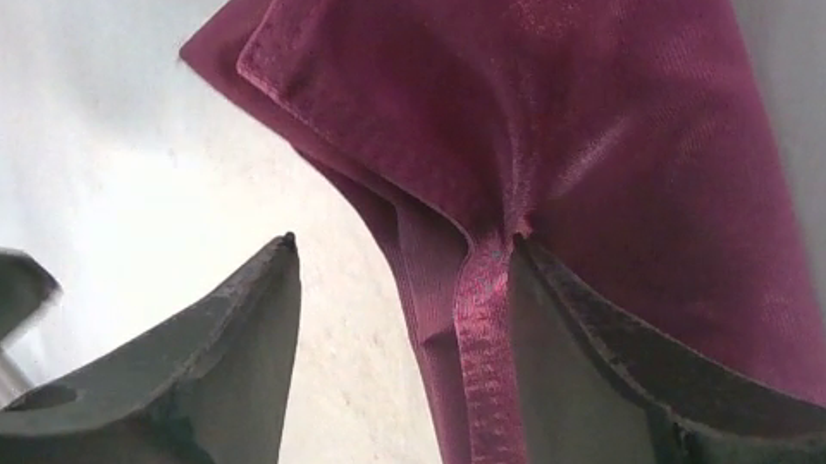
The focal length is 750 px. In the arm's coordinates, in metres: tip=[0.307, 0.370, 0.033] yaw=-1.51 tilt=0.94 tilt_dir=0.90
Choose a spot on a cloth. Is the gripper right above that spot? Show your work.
Cloth: at (484, 48)
Spot straight below the gripper: (404, 252)
Error right in the image ≈ 0.021 m
Error up in the image ≈ 0.043 m
Image right, in the arm's axes = (cos(yaw), sin(yaw)) = (cos(-1.51), sin(-1.51)) = (0.061, -0.998)
Image up, in the arm's axes = (-sin(yaw), cos(yaw)) = (0.998, 0.061)
Move = error right × image right + error up × image up = 0.021 × (0.061, -0.998) + 0.043 × (0.998, 0.061) = (0.044, -0.018) m
Goal = tip + move = (0.307, 0.370) + (0.044, -0.018) = (0.351, 0.352) m
Length of the move = √(0.044² + (-0.018)²) = 0.048 m
Lined up (within 0.02 m)? 0.048 ≥ 0.02, so no
